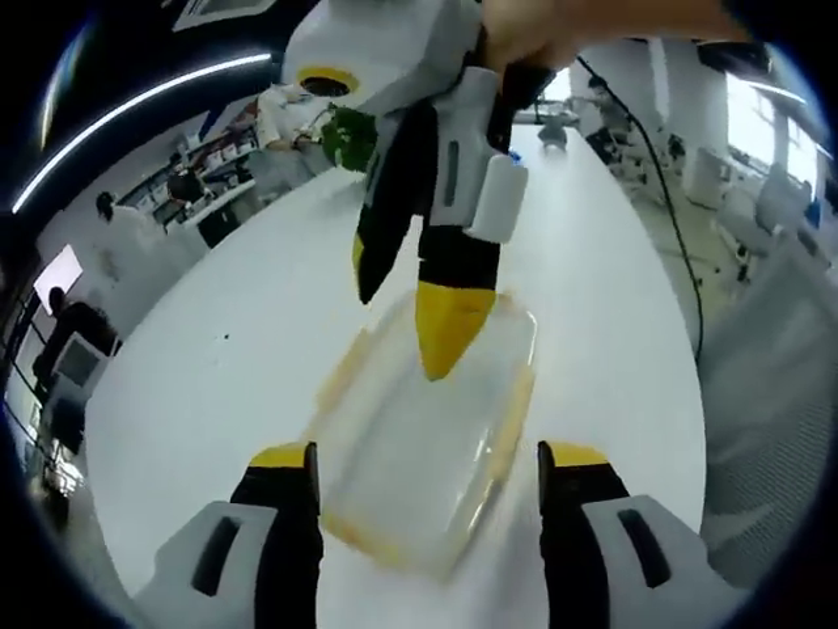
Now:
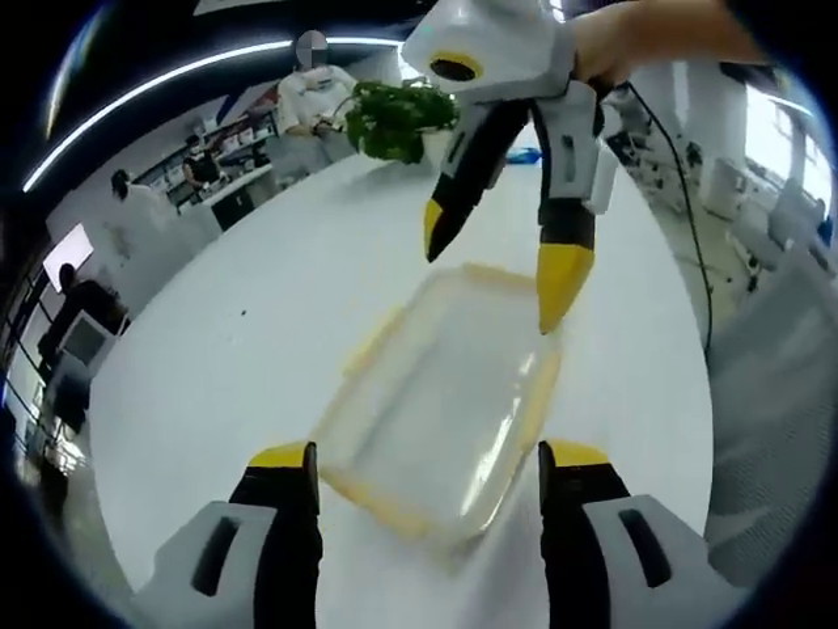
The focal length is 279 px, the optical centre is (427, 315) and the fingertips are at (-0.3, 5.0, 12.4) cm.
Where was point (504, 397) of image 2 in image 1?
[481, 413]
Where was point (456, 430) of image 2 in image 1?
[433, 451]
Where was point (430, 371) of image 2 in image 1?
[404, 392]
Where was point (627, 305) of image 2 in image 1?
[607, 305]
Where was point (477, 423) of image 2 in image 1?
[454, 445]
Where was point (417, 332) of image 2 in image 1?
[388, 356]
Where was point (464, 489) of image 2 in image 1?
[444, 512]
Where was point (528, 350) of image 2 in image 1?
[503, 361]
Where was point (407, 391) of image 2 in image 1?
[383, 415]
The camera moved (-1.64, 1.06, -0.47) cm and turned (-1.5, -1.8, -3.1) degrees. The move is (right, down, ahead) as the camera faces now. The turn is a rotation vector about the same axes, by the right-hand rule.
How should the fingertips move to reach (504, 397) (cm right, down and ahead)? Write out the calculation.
In image 1: (481, 413)
Lens distortion: too large to triangulate
Estimated depth ≈ 21.0 cm
Right of the camera ≈ 6.2 cm
Down from the camera ≈ 6.6 cm
From the fingertips = (right, down, depth) - fingertips = (6.2, 6.6, 21.0) - (-0.3, 5.0, 12.4) = (6.5, 1.6, 8.6) cm
Between the fingers? no
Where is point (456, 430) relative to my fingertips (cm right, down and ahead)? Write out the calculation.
In image 1: (433, 451)
Lens distortion: too large to triangulate
Estimated depth ≈ 19.8 cm
Right of the camera ≈ 2.2 cm
Down from the camera ≈ 8.7 cm
From the fingertips = (right, down, depth) - fingertips = (2.2, 8.7, 19.8) - (-0.3, 5.0, 12.4) = (2.5, 3.7, 7.4) cm
Between the fingers? no
